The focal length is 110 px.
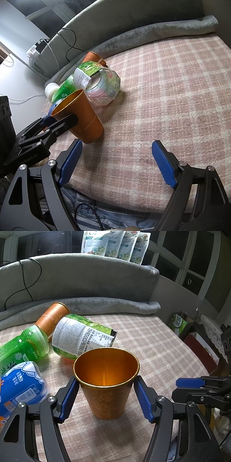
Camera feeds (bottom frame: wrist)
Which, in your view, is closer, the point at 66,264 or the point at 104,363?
the point at 104,363

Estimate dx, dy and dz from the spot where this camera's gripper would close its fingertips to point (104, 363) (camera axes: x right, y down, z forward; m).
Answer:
(-0.005, -0.014, 0.020)

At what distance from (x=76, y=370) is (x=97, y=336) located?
0.065 metres

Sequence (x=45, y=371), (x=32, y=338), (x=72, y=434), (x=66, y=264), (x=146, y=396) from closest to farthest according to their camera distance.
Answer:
(x=146, y=396) → (x=72, y=434) → (x=32, y=338) → (x=45, y=371) → (x=66, y=264)

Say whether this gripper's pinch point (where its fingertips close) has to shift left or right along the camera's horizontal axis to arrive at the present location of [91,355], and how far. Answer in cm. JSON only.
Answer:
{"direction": "left", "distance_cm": 2.0}

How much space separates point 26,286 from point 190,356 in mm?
560

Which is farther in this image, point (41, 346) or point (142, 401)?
point (41, 346)

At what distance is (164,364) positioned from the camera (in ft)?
0.846

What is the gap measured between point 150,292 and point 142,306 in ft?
0.366

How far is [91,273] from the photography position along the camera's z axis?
0.921 feet

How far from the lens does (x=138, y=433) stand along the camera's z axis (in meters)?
0.133

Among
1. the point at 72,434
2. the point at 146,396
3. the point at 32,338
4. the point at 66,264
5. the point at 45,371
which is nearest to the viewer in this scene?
the point at 146,396

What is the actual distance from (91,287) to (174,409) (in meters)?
0.371

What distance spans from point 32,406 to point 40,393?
5.9cm

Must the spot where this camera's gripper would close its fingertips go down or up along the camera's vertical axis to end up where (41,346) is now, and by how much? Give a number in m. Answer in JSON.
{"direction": "up", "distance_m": 0.039}

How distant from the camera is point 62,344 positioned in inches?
6.01

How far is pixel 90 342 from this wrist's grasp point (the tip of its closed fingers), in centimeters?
5.7

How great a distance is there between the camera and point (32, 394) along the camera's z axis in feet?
0.322

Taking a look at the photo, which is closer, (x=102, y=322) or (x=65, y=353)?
(x=65, y=353)

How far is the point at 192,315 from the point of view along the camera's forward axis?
0.803 m

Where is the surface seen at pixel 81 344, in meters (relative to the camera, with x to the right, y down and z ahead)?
(-0.049, -0.003, 0.153)

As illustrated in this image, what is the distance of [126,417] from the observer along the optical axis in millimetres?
150

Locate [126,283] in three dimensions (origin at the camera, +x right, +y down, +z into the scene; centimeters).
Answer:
(4.4, -23.5, 36.2)

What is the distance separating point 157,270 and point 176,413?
0.518 m

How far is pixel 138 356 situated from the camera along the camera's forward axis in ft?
0.852

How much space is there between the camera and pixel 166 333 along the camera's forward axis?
37.6 centimetres

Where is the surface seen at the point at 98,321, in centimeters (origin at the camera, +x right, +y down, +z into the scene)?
(-5.2, -7.8, 32.6)
